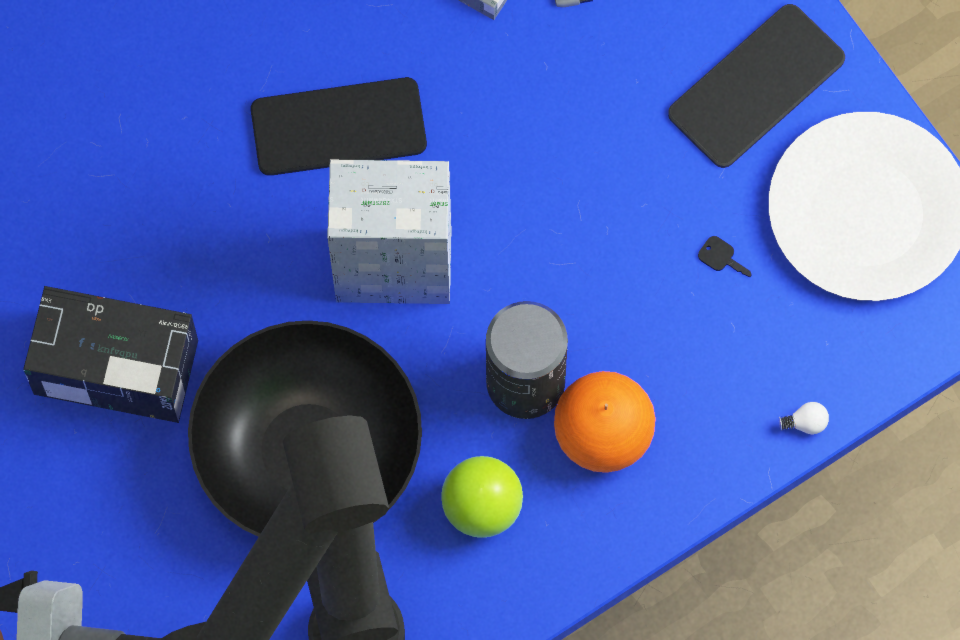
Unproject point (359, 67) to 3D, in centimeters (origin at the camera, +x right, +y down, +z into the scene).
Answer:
(-10.4, -21.7, 314.7)

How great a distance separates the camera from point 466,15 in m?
3.161

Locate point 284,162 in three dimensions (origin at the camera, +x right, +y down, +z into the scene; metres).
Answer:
(-0.166, -0.134, 3.112)

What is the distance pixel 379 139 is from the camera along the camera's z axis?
122.75 inches

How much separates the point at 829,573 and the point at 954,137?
494 mm

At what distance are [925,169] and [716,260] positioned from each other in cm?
19.5

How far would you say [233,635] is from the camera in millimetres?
2589

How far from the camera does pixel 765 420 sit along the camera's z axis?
3.048m

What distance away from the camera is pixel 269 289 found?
3086mm

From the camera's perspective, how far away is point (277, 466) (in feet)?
9.954

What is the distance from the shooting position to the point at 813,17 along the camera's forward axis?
3159 mm

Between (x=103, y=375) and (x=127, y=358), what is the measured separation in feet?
0.079

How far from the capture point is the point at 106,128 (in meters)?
3.131

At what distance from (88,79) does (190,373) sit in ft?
0.921

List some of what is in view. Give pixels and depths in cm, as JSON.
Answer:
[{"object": "bulb", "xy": [806, 419], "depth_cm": 302.3}, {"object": "key", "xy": [720, 256], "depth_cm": 308.9}]
